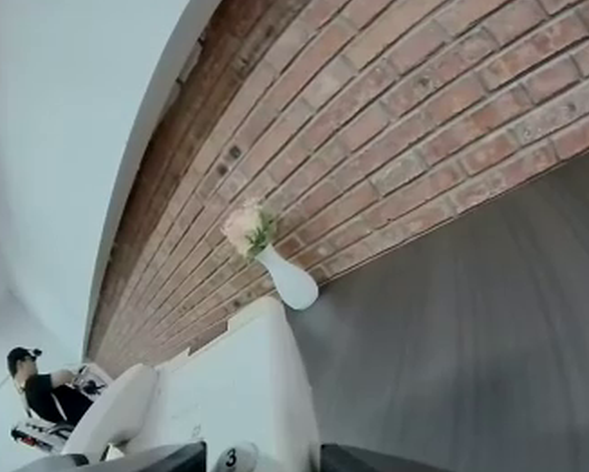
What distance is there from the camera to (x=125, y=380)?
5.07 inches

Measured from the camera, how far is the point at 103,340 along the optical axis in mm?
2145

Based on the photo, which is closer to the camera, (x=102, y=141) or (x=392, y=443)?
(x=392, y=443)

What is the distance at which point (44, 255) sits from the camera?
1.379 meters

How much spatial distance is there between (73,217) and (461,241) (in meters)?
1.325

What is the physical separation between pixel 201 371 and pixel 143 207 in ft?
3.278

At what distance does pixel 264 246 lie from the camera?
2.323 ft

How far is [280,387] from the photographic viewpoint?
0.098 m

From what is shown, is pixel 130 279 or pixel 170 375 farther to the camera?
pixel 130 279

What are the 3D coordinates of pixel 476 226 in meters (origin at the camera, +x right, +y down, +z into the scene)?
(0.342, -0.032, 0.488)

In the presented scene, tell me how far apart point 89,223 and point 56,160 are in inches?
10.76

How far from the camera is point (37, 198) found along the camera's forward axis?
1.036 metres

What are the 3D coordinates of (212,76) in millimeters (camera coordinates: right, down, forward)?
(-187, -396, 643)

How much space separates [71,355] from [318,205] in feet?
13.488

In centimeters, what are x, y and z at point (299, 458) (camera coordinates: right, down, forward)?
(0.4, 7.8, 7.6)

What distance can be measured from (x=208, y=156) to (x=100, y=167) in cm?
35.4

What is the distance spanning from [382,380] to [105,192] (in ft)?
3.090

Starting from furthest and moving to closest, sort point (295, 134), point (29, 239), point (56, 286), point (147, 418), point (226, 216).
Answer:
point (56, 286), point (29, 239), point (226, 216), point (295, 134), point (147, 418)

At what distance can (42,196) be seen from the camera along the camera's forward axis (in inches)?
39.44

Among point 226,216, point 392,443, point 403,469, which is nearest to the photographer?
point 403,469

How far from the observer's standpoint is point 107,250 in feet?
3.618

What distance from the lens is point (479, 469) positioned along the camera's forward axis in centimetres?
15.8

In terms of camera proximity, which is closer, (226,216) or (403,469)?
(403,469)
